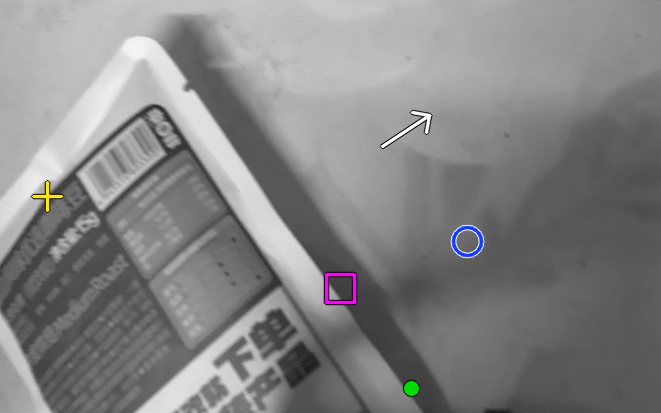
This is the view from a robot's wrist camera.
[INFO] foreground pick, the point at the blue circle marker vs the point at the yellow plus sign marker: The point at the blue circle marker.
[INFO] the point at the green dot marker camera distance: 11.0 cm.
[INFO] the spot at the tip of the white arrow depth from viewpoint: 10.6 cm.
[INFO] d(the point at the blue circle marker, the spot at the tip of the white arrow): 2.9 cm.
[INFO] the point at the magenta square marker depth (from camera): 11.5 cm.
